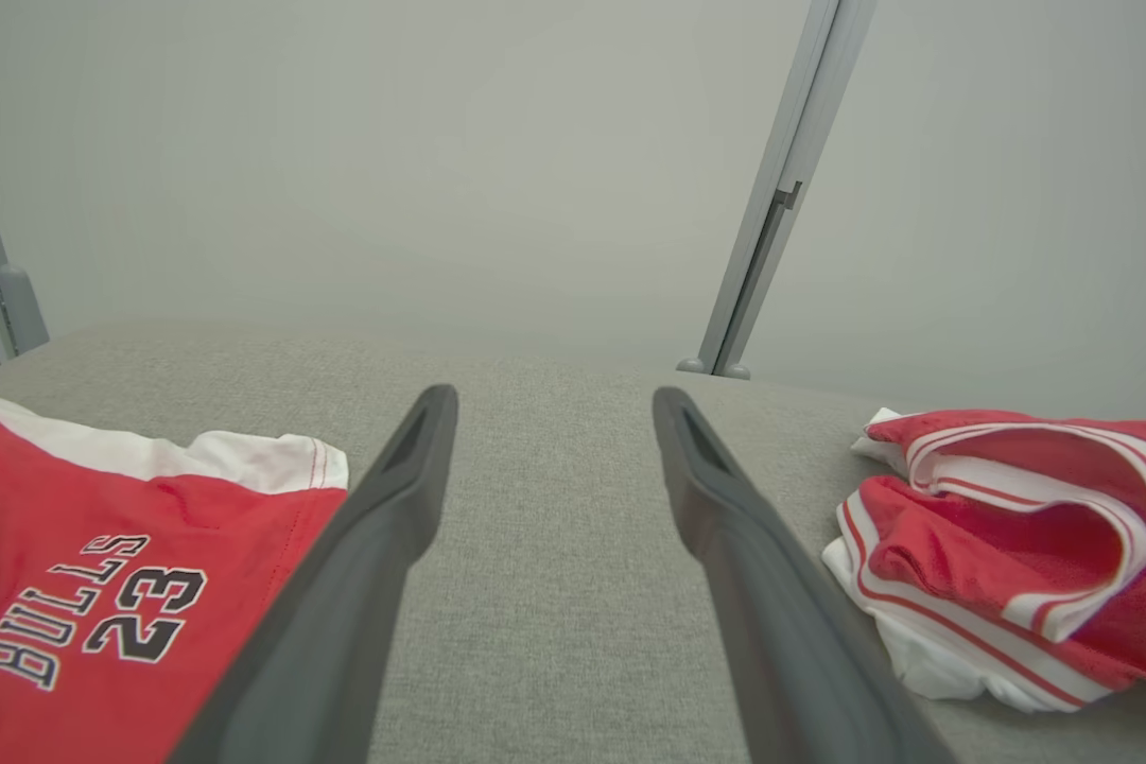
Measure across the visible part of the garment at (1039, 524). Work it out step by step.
True size ≈ 11.8 cm
Edge pixels: (1039, 418), (1039, 710)
Size in pixels = 710 − 418 = 292 px
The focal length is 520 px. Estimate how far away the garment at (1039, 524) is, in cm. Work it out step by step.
Depth = focal length × true size / size in pixels = 520 × 11.8 / 292 = 21.0 cm
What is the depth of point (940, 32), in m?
0.567
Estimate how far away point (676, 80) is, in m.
0.594
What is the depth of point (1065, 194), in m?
0.647
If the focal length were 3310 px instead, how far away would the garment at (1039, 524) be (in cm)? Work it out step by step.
Depth = focal length × true size / size in pixels = 3310 × 11.8 / 292 = 133.8 cm
